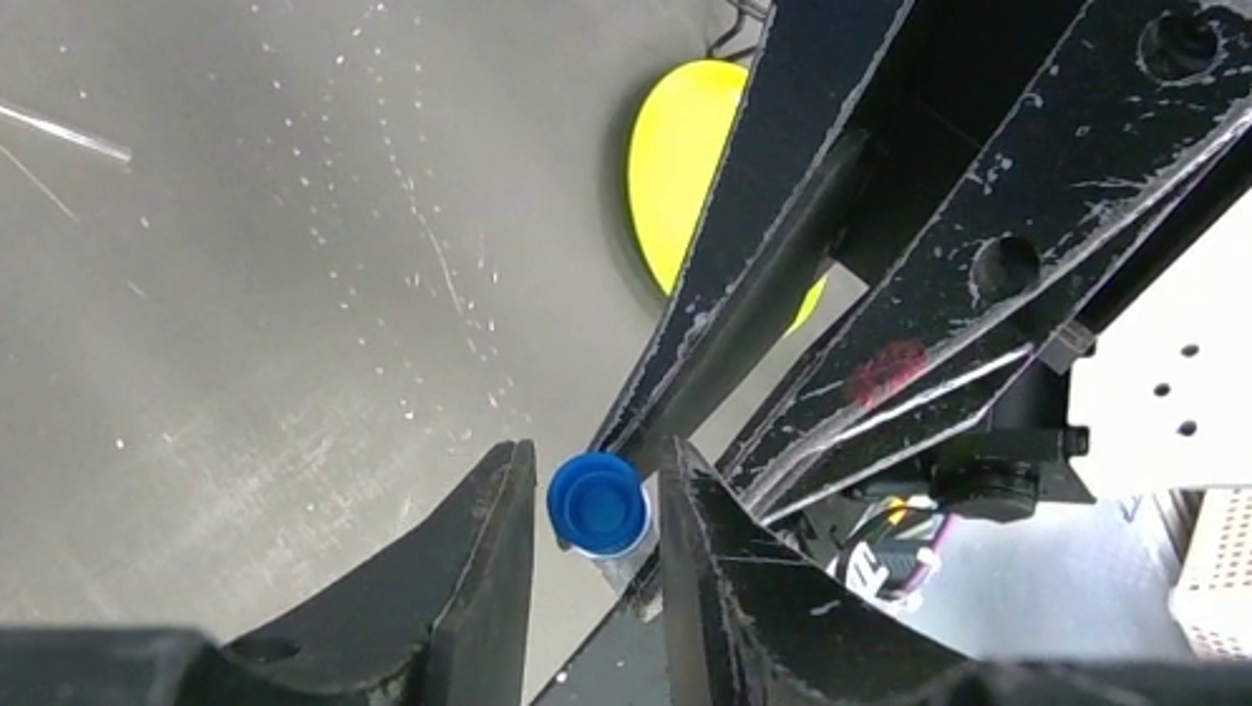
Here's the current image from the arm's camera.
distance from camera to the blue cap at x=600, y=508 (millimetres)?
I'd say 130 mm.

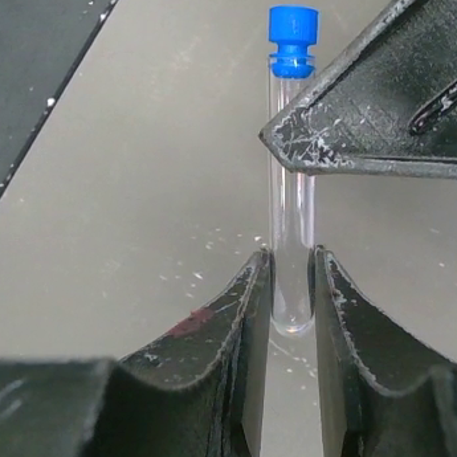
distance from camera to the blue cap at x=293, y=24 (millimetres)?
I'd say 126 mm.

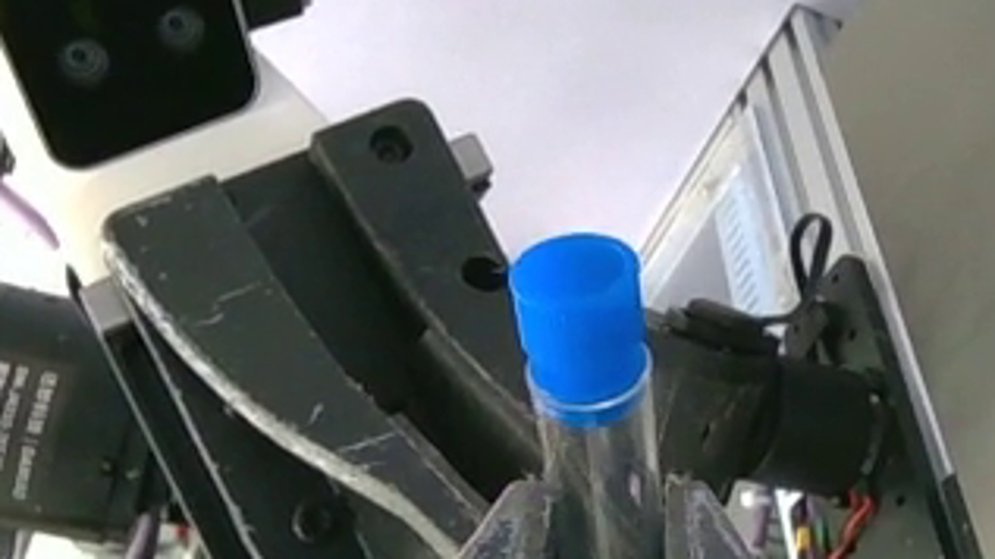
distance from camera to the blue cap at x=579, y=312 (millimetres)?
I'd say 116 mm.

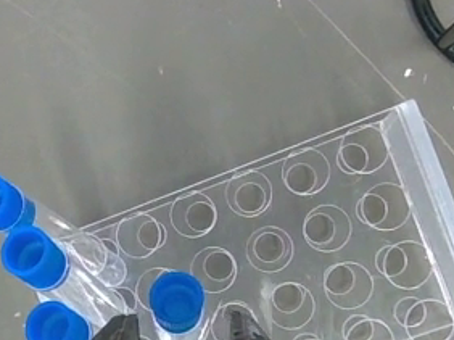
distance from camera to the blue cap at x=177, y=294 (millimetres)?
I'd say 152 mm.

